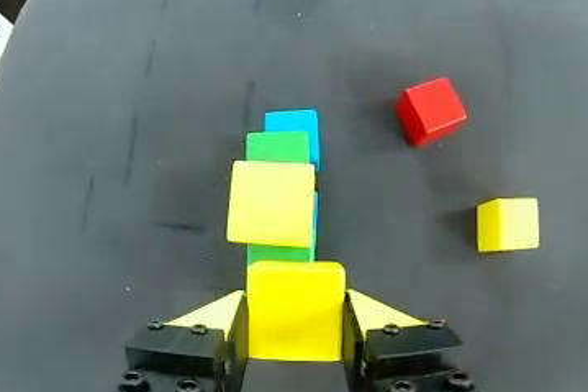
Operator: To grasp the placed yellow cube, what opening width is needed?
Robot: approx. 3.0 cm
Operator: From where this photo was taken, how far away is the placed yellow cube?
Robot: approx. 12.3 cm
